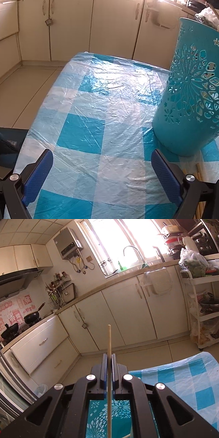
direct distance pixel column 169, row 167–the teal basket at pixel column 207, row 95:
2.9 inches
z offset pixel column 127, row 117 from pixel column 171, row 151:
1.4 inches
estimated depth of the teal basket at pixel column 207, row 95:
3.8 inches
